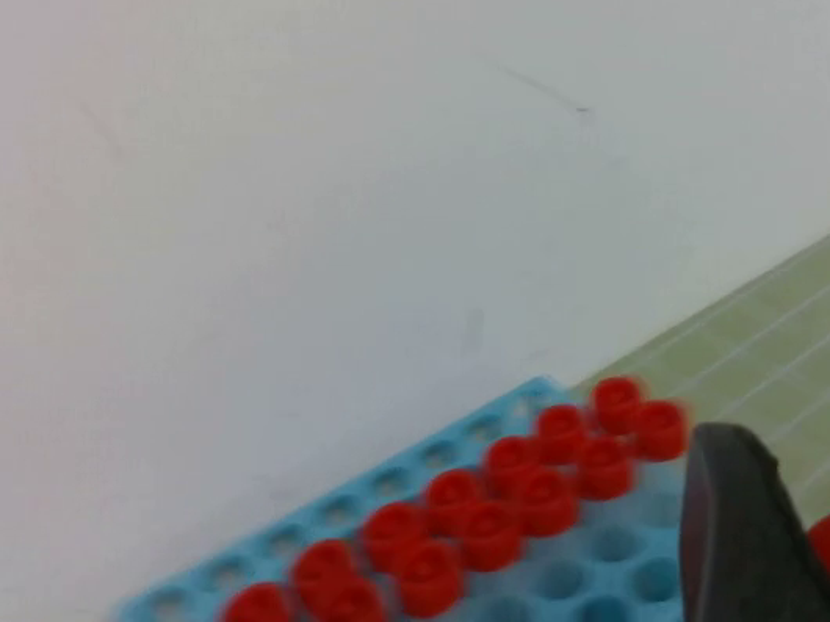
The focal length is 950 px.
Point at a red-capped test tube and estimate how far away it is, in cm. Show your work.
Pixel: (492, 531)
Endpoints: (490, 502), (490, 593)
Size in the image = 593 - 502 = 91 px
Actual size: about 3.9 cm
Depth = focal length * actual size / size in the image = 950 * 3.9 / 91 = 40.7 cm
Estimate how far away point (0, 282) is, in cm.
44.3
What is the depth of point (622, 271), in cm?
67.3
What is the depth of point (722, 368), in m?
0.691
